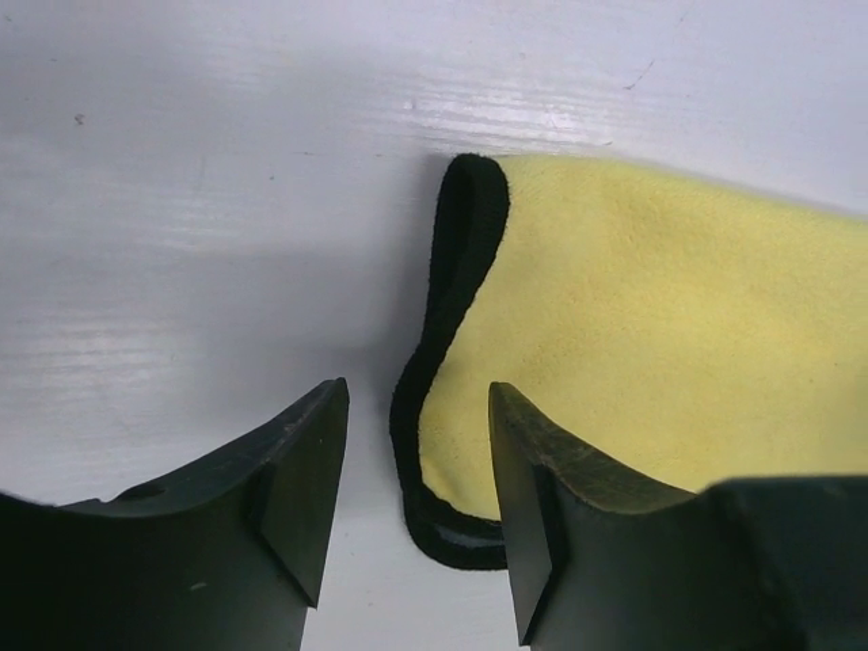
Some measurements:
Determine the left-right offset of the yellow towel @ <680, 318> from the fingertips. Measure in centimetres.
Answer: The lateral offset of the yellow towel @ <680, 318> from the gripper fingertips is 9 cm to the right.
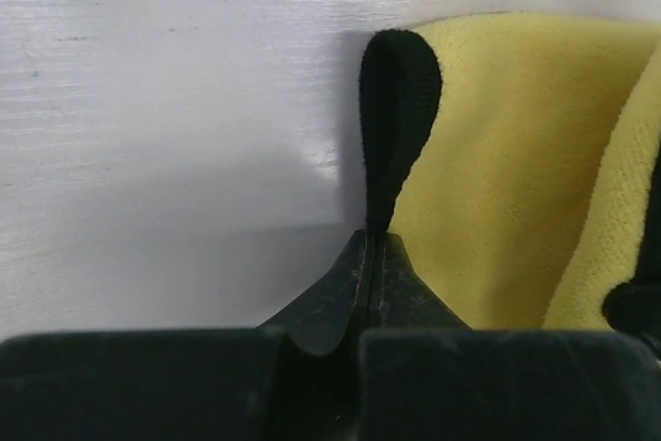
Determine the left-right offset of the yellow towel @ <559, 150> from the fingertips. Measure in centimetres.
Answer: The lateral offset of the yellow towel @ <559, 150> from the gripper fingertips is 6 cm to the right.
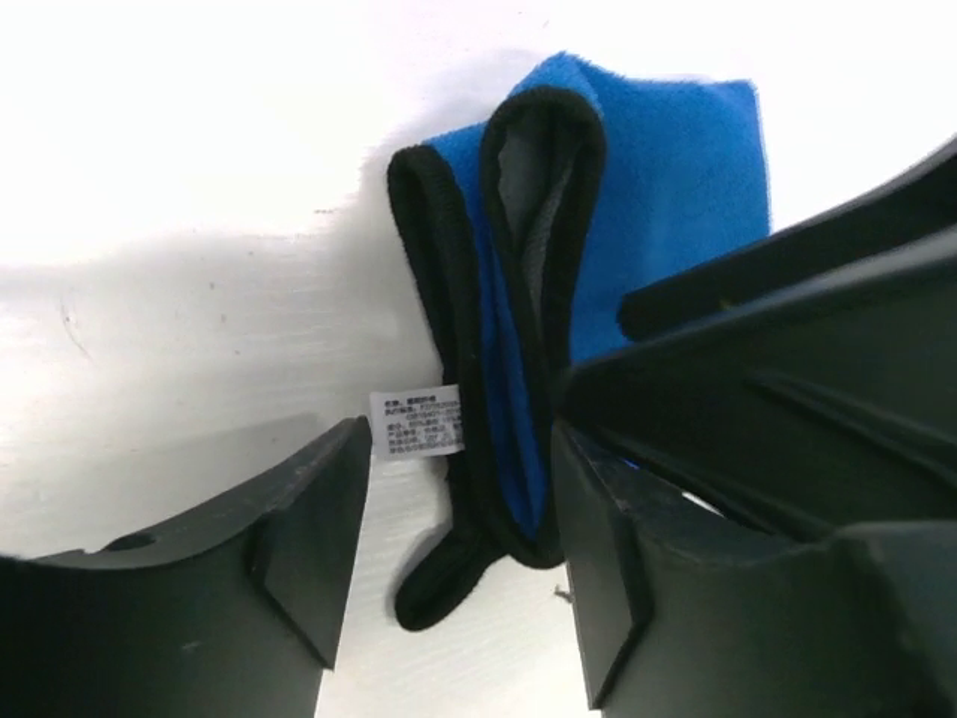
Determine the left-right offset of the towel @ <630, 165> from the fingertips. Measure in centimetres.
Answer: The lateral offset of the towel @ <630, 165> from the gripper fingertips is 5 cm to the right.
